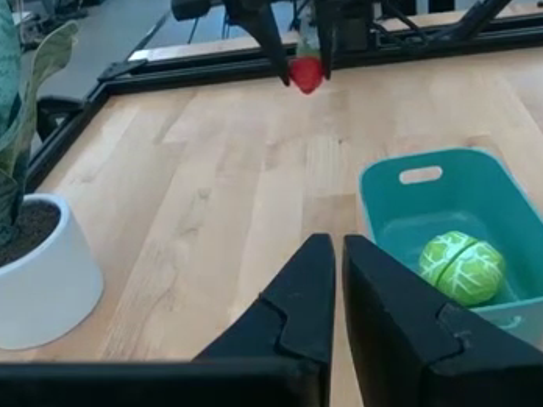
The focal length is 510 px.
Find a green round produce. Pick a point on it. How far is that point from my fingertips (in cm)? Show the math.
Where the fingertips would meet: pixel (341, 262), depth ~ 11.0 cm
Green round produce: pixel (462, 264), depth ~ 31.7 cm
Forward = object depth - fingertip depth = 31.7 - 11.0 = 20.7 cm
Right of the fingertips ~ 9.6 cm
Down from the fingertips ~ 3.8 cm
Distance = sqrt(forward**2 + right**2 + down**2) = sqrt(20.7**2 + 9.6**2 + 3.8**2) = 23.1 cm
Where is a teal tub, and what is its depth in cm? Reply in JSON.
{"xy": [462, 197], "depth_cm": 40.2}
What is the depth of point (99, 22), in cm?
409.8
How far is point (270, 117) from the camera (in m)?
0.608
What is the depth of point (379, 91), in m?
0.623
